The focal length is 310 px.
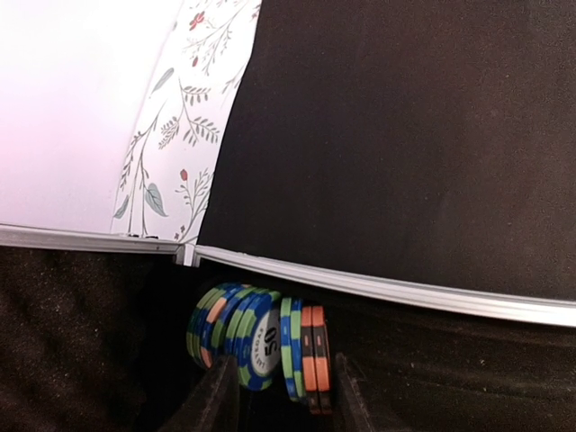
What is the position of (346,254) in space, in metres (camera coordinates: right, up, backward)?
(0.025, -0.017, -0.124)

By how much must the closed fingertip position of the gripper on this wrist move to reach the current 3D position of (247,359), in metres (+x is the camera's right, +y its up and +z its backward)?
(-0.014, 0.001, -0.004)

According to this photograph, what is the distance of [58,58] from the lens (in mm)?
158

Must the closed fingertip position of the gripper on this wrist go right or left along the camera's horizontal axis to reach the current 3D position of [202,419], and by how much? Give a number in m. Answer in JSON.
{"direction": "left", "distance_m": 0.019}

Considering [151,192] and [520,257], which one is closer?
[520,257]

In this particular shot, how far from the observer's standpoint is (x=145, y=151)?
213 millimetres

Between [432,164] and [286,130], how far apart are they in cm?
7.2

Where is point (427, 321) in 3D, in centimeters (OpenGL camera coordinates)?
(4.6, -3.6, -8.9)

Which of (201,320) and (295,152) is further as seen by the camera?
(295,152)

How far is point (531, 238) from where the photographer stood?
0.287ft

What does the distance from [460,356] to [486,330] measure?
0.02 m

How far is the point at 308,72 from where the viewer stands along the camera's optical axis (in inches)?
5.76

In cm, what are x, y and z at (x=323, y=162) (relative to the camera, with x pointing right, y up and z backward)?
(1.7, 2.2, -13.5)

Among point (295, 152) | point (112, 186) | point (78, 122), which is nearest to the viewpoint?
point (295, 152)

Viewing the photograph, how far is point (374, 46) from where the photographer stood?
12.9 cm

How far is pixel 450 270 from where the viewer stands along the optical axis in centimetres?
10.2

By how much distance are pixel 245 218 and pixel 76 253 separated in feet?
0.28

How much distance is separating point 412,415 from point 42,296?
0.13 metres

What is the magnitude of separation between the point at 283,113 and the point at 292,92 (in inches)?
0.50

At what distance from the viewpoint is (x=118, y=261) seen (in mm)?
99

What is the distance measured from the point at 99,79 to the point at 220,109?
0.368ft

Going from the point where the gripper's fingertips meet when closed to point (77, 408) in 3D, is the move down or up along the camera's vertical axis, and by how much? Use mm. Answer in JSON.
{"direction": "down", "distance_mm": 23}

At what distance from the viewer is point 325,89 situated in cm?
14.0

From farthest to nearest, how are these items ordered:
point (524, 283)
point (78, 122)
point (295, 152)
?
1. point (78, 122)
2. point (295, 152)
3. point (524, 283)

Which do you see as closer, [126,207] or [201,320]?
[201,320]

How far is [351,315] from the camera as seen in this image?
4.19 inches

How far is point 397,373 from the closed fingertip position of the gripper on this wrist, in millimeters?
41
